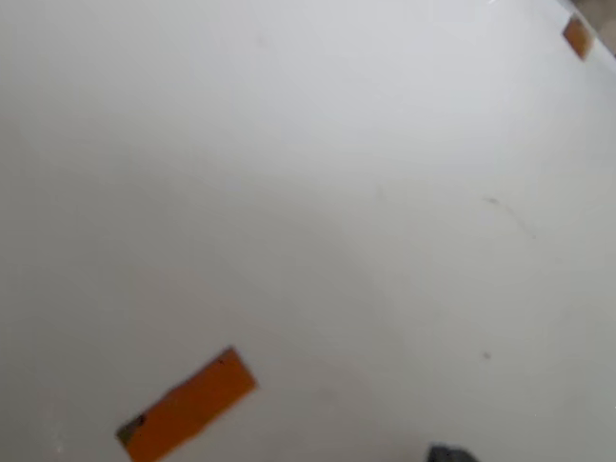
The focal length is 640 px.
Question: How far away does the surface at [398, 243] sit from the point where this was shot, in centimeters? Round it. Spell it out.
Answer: eleven centimetres

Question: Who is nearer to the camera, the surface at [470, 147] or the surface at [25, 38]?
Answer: the surface at [25, 38]

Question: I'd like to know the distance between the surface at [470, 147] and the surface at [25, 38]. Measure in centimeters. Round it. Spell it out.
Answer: eight centimetres

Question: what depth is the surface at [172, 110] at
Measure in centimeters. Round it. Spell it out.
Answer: eleven centimetres

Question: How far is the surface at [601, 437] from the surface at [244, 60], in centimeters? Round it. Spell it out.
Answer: eight centimetres

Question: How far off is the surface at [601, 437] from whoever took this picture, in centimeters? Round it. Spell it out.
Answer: twelve centimetres

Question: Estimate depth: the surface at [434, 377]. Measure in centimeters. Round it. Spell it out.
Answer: eleven centimetres

